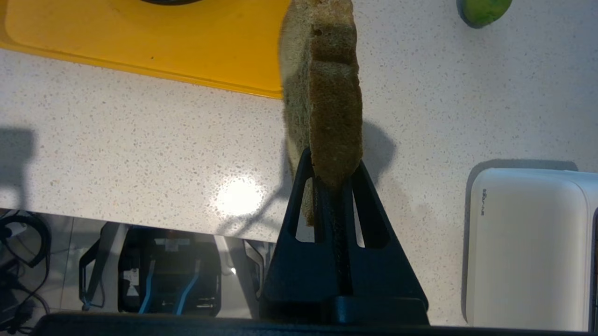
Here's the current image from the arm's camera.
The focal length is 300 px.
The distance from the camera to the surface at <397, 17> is 16 inches.
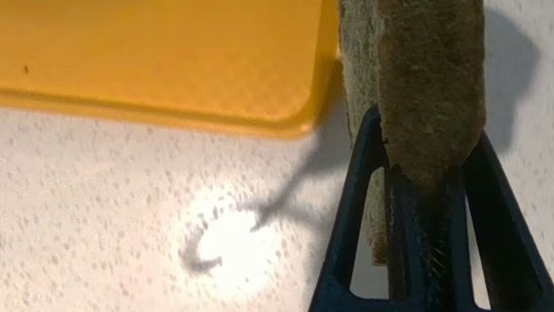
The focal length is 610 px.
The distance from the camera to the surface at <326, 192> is 16 inches.
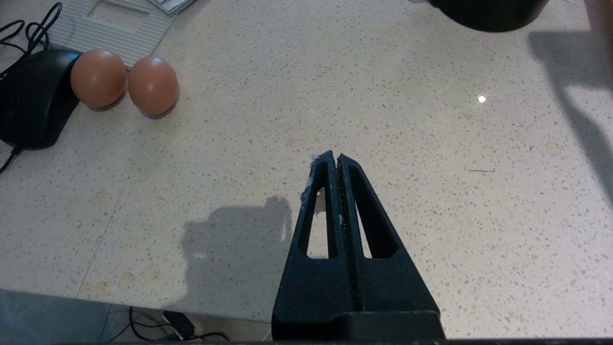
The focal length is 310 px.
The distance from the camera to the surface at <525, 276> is 10 inches.
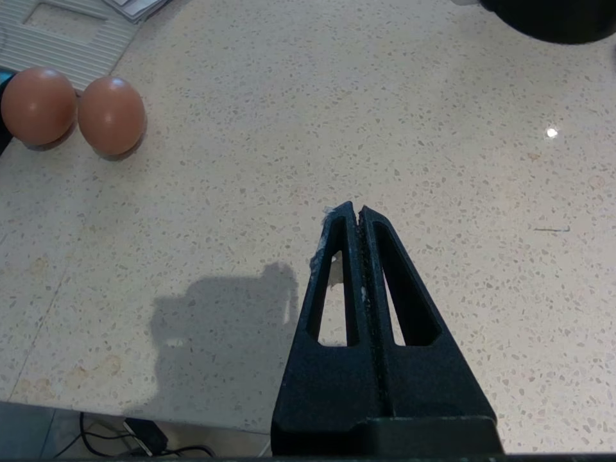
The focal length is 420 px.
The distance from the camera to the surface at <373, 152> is 13 inches.
